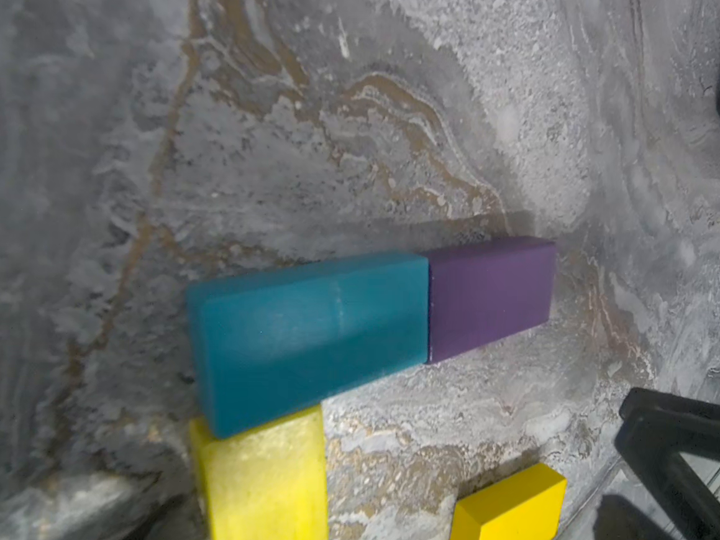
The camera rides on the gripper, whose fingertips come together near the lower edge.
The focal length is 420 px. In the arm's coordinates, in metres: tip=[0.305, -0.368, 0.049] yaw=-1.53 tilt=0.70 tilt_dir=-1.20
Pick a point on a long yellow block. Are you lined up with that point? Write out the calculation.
Long yellow block: pixel (260, 471)
Where the gripper would land if it went straight down: (321, 442)
Gap right in the picture ≈ -0.023 m
Gap up in the picture ≈ 0.009 m, ignoring height (the point only appears below the landing spot because of the viewpoint)
Picture right, in the arm's axes = (cos(yaw), sin(yaw)) = (cos(-1.53), sin(-1.53)) = (0.041, -0.999)
Picture up, in the arm's axes = (-sin(yaw), cos(yaw)) = (0.999, 0.041)
Move = gap right * picture right + gap up * picture up = -0.023 * (0.041, -0.999) + 0.009 * (0.999, 0.041) = (0.008, 0.023) m
Goal = tip + move = (0.305, -0.368) + (0.008, 0.023) = (0.313, -0.345) m
Distance to move = sqrt(0.008^2 + 0.023^2) = 0.024 m
Lined up (within 0.02 m)? 0.024 >= 0.02, so no
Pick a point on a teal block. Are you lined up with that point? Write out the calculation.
Teal block: pixel (302, 332)
Where the gripper would land if it went straight down: (321, 442)
Gap right in the picture ≈ -0.011 m
Gap up in the picture ≈ 0.039 m
Picture right, in the arm's axes = (cos(yaw), sin(yaw)) = (cos(-1.53), sin(-1.53)) = (0.041, -0.999)
Picture up, in the arm's axes = (-sin(yaw), cos(yaw)) = (0.999, 0.041)
Move = gap right * picture right + gap up * picture up = -0.011 * (0.041, -0.999) + 0.039 * (0.999, 0.041) = (0.039, 0.013) m
Goal = tip + move = (0.305, -0.368) + (0.039, 0.013) = (0.344, -0.355) m
Distance to move = sqrt(0.039^2 + 0.013^2) = 0.041 m
Lined up (within 0.02 m)? 0.041 >= 0.02, so no
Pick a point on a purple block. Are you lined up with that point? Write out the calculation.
Purple block: pixel (488, 280)
Where the gripper would land if it went straight down: (321, 442)
Gap right in the picture ≈ 0.051 m
Gap up in the picture ≈ 0.041 m
Picture right, in the arm's axes = (cos(yaw), sin(yaw)) = (cos(-1.53), sin(-1.53)) = (0.041, -0.999)
Picture up, in the arm's axes = (-sin(yaw), cos(yaw)) = (0.999, 0.041)
Move = gap right * picture right + gap up * picture up = 0.051 * (0.041, -0.999) + 0.041 * (0.999, 0.041) = (0.043, -0.049) m
Goal = tip + move = (0.305, -0.368) + (0.043, -0.049) = (0.348, -0.417) m
Distance to move = sqrt(0.043^2 + (-0.049)^2) = 0.065 m
Lined up (within 0.02 m)? 0.065 >= 0.02, so no
